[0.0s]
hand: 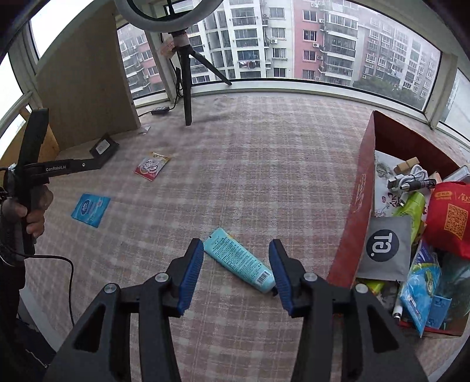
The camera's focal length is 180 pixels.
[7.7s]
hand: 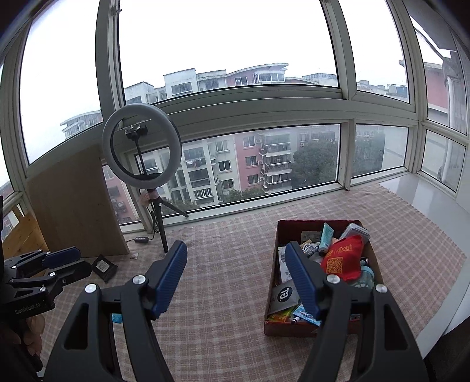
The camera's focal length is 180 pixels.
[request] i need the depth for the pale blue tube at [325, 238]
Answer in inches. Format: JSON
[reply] {"value_in": 15.9}
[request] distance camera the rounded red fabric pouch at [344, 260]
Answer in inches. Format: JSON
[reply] {"value_in": 11.8}
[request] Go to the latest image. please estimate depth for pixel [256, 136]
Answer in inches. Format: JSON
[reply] {"value_in": 25.0}
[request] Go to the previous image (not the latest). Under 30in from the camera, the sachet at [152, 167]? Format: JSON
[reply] {"value": true}
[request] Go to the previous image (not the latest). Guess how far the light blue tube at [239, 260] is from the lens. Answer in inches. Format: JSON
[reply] {"value_in": 7.9}
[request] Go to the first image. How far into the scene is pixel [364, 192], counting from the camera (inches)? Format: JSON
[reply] {"value_in": 6.6}
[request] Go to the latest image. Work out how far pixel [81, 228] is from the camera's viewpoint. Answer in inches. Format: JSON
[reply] {"value_in": 20.0}
